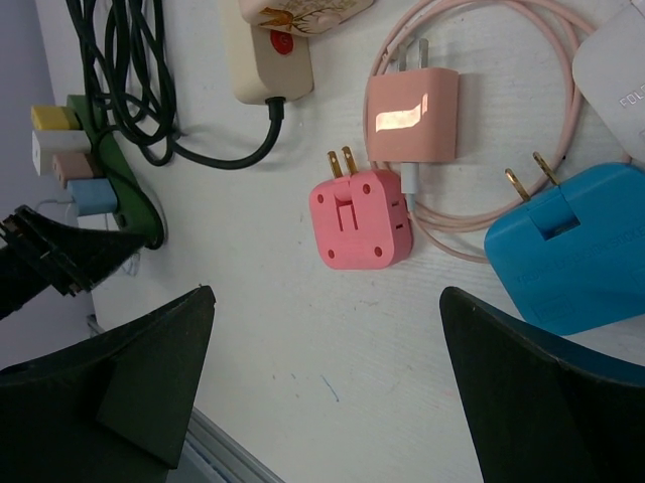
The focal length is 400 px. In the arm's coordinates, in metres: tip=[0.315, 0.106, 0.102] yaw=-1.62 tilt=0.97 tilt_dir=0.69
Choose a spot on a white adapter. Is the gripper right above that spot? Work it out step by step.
White adapter: pixel (269, 60)
Going straight down, the gripper lands at: (448, 254)
Gap right in the image ≈ -0.098 m
Gap up in the image ≈ 0.106 m
Image right, in the arm's axes = (cos(yaw), sin(yaw)) = (cos(-1.62), sin(-1.62)) = (-0.049, -0.999)
Image up, in the arm's axes = (-sin(yaw), cos(yaw)) = (0.999, -0.049)
Move = gap right × image right + gap up × image up = -0.098 × (-0.049, -0.999) + 0.106 × (0.999, -0.049) = (0.111, 0.093) m
New position = tip + move = (0.315, 0.106) + (0.111, 0.093) = (0.426, 0.199) m
Distance to move = √(0.111² + 0.093²) = 0.145 m
Lined up (within 0.02 m)? 0.145 ≥ 0.02, so no
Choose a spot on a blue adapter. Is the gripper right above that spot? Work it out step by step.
Blue adapter: pixel (565, 254)
Going straight down, the gripper lands at: (448, 254)
Gap right in the image ≈ 0.060 m
Gap up in the image ≈ 0.013 m
Image right, in the arm's axes = (cos(yaw), sin(yaw)) = (cos(-1.62), sin(-1.62)) = (-0.049, -0.999)
Image up, in the arm's axes = (-sin(yaw), cos(yaw)) = (0.999, -0.049)
Move = gap right × image right + gap up × image up = 0.060 × (-0.049, -0.999) + 0.013 × (0.999, -0.049) = (0.010, -0.061) m
New position = tip + move = (0.315, 0.106) + (0.010, -0.061) = (0.325, 0.045) m
Distance to move = √(0.010² + (-0.061)²) = 0.062 m
Lined up (within 0.02 m)? 0.062 ≥ 0.02, so no
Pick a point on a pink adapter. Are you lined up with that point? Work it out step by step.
Pink adapter: pixel (359, 211)
Going straight down, the gripper lands at: (448, 254)
Gap right in the image ≈ -0.047 m
Gap up in the image ≈ 0.020 m
Image right, in the arm's axes = (cos(yaw), sin(yaw)) = (cos(-1.62), sin(-1.62)) = (-0.049, -0.999)
Image up, in the arm's axes = (-sin(yaw), cos(yaw)) = (0.999, -0.049)
Move = gap right × image right + gap up × image up = -0.047 × (-0.049, -0.999) + 0.020 × (0.999, -0.049) = (0.022, 0.046) m
New position = tip + move = (0.315, 0.106) + (0.022, 0.046) = (0.337, 0.152) m
Distance to move = √(0.022² + 0.046²) = 0.051 m
Lined up (within 0.02 m)? 0.051 ≥ 0.02, so no
